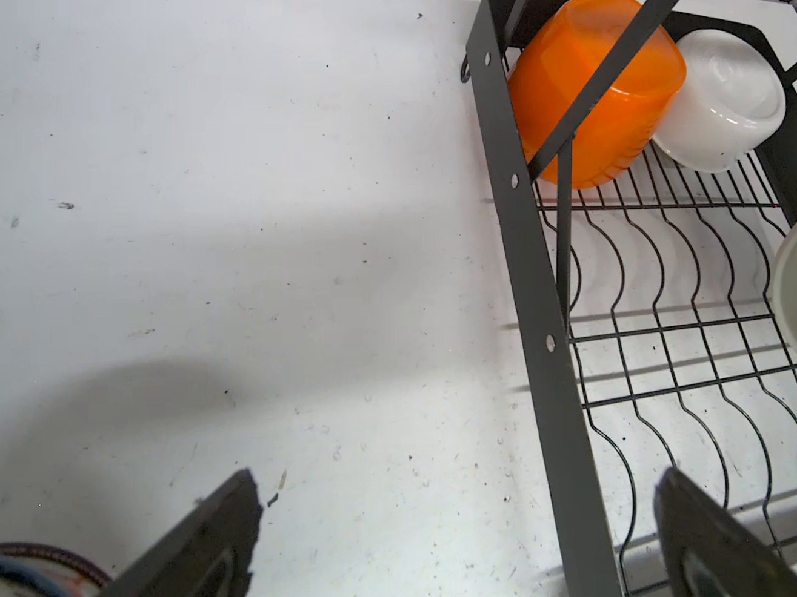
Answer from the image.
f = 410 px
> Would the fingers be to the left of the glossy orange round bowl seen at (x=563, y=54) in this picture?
Yes.
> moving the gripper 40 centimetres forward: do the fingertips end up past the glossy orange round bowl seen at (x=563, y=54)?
Yes.
